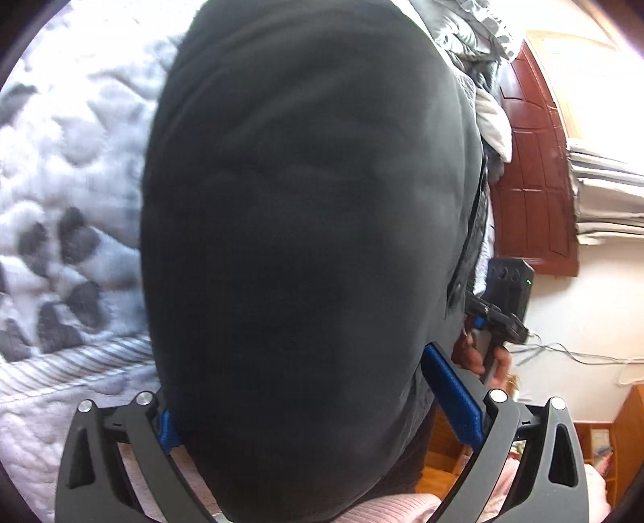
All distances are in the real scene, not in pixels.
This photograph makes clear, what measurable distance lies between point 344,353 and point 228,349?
0.032 meters

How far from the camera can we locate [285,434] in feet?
0.209

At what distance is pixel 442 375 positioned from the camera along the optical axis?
87mm

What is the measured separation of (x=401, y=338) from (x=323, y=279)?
33 millimetres

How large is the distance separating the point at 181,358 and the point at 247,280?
34 mm

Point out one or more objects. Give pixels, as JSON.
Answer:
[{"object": "dark wooden door", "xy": [535, 185]}]

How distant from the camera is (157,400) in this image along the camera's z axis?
0.067 meters

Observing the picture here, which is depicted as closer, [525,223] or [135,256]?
[135,256]

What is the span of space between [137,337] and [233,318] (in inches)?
2.20

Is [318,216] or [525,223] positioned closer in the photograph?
[318,216]

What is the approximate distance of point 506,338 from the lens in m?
0.259

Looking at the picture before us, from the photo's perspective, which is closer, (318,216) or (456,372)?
(318,216)

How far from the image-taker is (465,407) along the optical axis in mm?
65

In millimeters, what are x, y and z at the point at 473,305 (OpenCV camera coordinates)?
(166, 35, 231)

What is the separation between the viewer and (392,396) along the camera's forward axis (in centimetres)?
7.8

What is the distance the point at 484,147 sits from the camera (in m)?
0.769

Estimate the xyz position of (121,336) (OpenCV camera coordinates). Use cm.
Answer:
(-7.9, 2.5, 7.1)

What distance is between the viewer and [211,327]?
6.1cm
